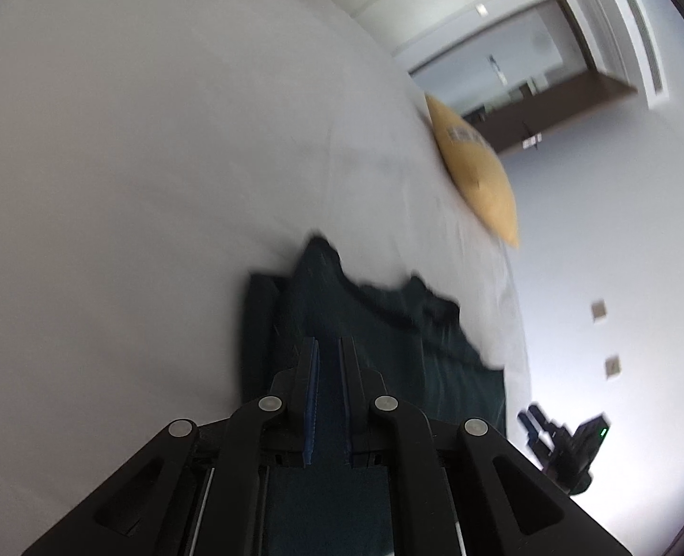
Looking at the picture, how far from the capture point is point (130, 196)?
0.132m

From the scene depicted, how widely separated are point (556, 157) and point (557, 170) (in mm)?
146

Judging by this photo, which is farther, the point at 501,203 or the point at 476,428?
the point at 501,203

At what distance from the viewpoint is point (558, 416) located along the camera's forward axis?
1.292 m

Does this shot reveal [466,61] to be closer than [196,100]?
No

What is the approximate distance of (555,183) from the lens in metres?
1.818

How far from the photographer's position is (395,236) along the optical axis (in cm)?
35.3

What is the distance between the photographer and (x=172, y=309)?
0.450 feet

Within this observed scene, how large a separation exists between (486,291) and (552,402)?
1439 mm

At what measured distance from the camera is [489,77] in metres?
2.837

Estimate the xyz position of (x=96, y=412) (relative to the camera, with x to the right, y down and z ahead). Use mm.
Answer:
(-109, 62, 88)

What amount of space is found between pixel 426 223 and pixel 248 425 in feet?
1.417

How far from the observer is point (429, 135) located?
29.02 inches

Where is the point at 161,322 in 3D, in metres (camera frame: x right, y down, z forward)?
(-0.092, 0.023, 0.130)

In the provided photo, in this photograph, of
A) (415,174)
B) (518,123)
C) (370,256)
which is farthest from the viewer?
(518,123)

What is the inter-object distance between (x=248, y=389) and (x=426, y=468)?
0.125m

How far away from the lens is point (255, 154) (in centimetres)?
22.0
